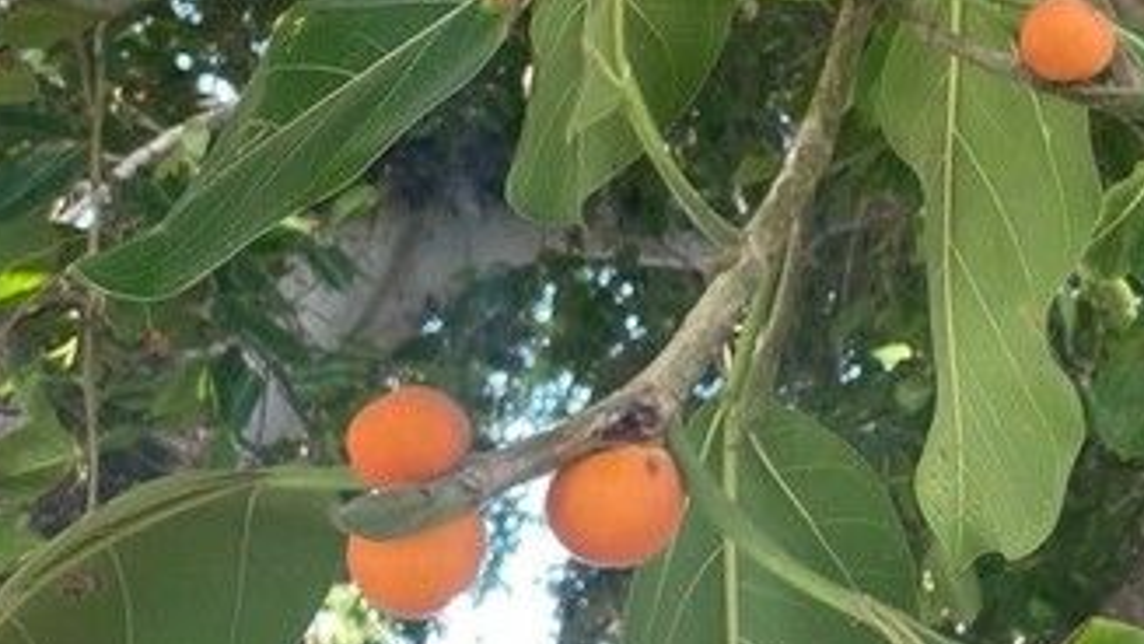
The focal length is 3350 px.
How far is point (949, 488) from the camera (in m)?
0.602
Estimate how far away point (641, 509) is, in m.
0.411
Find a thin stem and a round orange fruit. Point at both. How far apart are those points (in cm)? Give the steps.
Thin stem: pixel (676, 351), depth ≈ 42.7 cm
Round orange fruit: pixel (617, 505), depth ≈ 41.0 cm
Difference across the image ≈ 1.9 cm
Depth difference = 42.7 - 41.0 = 1.7 cm
Straight-line distance = sqrt(difference across the image^2 + depth difference^2) = sqrt(1.9^2 + 1.7^2) = 2.5 cm
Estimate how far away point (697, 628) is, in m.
0.544
